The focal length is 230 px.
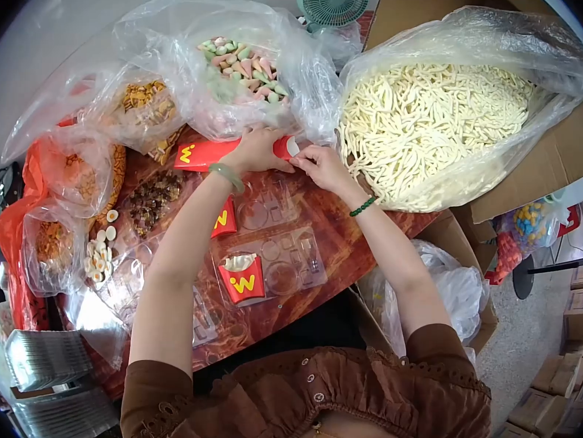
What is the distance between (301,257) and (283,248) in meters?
0.037

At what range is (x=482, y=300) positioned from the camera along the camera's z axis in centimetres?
61.1

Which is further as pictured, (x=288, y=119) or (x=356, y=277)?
(x=288, y=119)

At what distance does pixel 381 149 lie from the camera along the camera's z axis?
466mm

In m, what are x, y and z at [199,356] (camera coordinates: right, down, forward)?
(-0.191, 0.278, 0.373)

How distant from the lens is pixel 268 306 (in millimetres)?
406

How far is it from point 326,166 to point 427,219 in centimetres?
28.2

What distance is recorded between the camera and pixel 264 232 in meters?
0.433

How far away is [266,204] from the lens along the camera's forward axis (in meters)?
0.439

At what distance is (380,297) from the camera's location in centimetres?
69.6

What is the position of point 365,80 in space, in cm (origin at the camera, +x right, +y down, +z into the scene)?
(17.1, -32.5, 43.6)

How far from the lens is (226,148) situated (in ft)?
1.611

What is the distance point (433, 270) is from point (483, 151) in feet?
2.053

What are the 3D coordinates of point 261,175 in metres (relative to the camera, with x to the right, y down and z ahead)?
(-0.061, -0.090, 0.456)

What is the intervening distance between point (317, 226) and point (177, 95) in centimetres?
38.0

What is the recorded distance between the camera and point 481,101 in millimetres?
294

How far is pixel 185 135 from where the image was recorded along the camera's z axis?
496 mm

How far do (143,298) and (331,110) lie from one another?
0.428 metres

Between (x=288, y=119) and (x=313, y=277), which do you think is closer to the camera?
(x=313, y=277)

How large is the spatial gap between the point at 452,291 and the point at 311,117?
0.730 m
